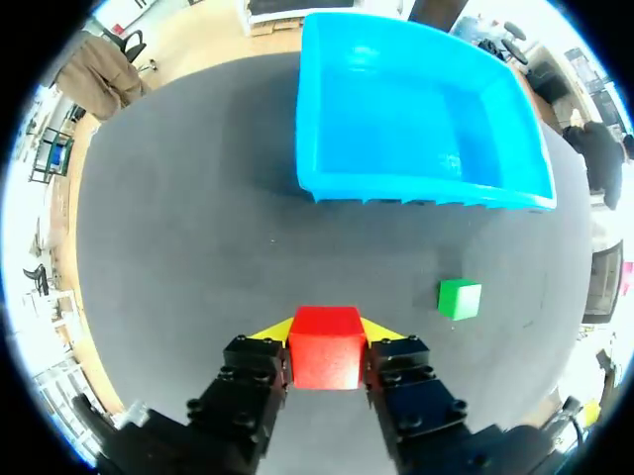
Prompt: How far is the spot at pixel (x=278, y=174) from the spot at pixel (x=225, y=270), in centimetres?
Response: about 9.3 cm

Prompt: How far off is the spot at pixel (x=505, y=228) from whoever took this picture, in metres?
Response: about 0.169 m

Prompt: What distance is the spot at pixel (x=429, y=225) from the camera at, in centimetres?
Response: about 16.6 cm

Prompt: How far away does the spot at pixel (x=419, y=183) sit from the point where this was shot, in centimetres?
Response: about 9.6 cm

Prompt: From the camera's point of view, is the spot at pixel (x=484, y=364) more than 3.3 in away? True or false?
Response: true

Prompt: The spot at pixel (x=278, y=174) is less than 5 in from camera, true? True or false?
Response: false

